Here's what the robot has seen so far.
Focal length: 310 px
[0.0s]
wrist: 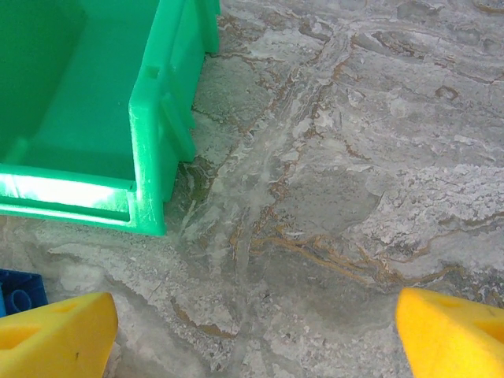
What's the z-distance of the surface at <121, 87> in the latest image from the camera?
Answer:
~216 millimetres.
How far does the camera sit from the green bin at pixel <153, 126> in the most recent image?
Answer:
~126 millimetres.
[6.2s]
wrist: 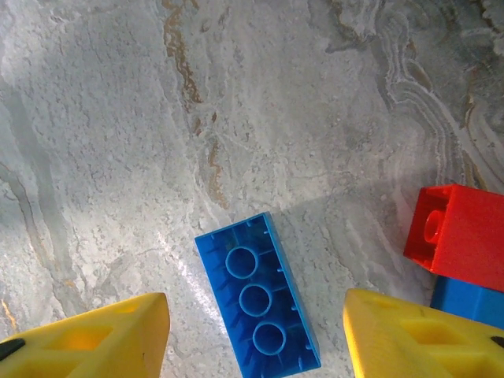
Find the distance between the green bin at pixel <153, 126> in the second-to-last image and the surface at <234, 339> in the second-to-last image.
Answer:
~113 millimetres.
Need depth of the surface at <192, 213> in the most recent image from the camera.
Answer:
~153 millimetres.
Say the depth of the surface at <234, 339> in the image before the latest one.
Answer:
~160 millimetres.
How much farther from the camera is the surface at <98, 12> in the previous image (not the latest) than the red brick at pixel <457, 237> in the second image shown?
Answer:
132 millimetres.
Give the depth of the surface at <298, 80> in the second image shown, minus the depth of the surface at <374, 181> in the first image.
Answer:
-41 millimetres.
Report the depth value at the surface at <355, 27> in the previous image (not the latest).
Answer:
~233 millimetres.
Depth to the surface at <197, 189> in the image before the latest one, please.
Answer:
~190 millimetres.
